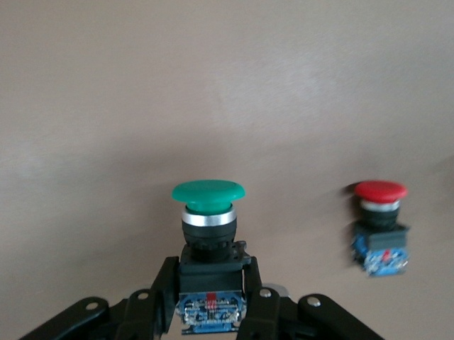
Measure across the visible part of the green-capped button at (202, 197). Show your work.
Actual size ≈ 3.6 cm
Edge pixels: (172, 197), (242, 197)
Size in pixels = 242 - 172 = 70 px
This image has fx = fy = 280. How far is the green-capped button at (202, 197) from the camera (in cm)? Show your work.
Depth = focal length · actual size / size in pixels = 280 · 3.6 / 70 = 14.4 cm
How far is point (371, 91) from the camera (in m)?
0.234
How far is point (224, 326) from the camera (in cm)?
14.3
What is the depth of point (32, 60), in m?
0.215
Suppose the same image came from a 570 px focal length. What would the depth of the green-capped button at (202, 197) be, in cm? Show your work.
Depth = focal length · actual size / size in pixels = 570 · 3.6 / 70 = 29.3 cm
